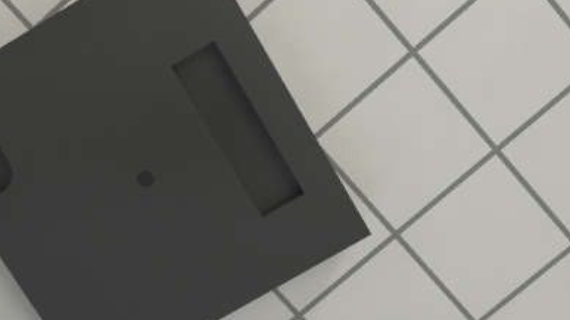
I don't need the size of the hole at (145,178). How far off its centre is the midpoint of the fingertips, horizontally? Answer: approximately 0.3 in
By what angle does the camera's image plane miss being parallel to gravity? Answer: approximately 78°
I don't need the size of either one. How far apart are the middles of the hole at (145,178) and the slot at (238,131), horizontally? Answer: approximately 1.6 in
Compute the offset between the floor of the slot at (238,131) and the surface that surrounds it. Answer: approximately 0.3 in
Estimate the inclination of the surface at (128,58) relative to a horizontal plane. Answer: approximately 0°
